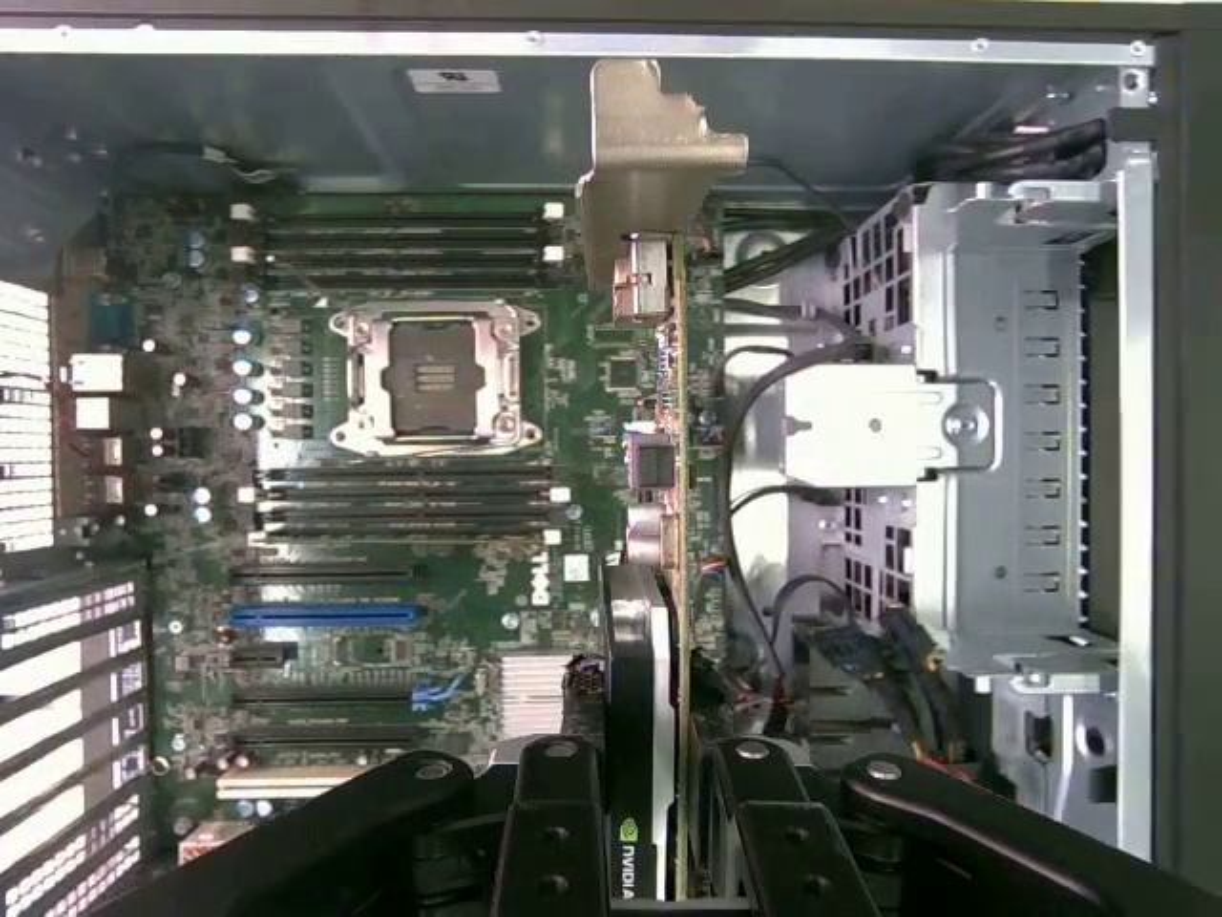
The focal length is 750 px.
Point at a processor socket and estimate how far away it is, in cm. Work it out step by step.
Pixel: (434, 367)
Opposite edges: (349, 380), (519, 377)
Apparent size = √((519 - 349)² + (380 - 377)²) = 170 px
Actual size ≈ 8.3 cm
Depth = focal length × actual size / apparent size = 750 × 8.3 / 170 = 36.6 cm
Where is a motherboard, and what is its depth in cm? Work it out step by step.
Pixel: (401, 438)
Opposite edges: (111, 521), (716, 498)
Apparent size = √((716 - 111)² + (521 - 498)²) = 605 px
Actual size ≈ 29.4 cm
Depth = focal length × actual size / apparent size = 750 × 29.4 / 605 = 36.4 cm
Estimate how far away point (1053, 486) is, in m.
0.302
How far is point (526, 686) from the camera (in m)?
0.372
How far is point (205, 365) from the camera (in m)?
0.368
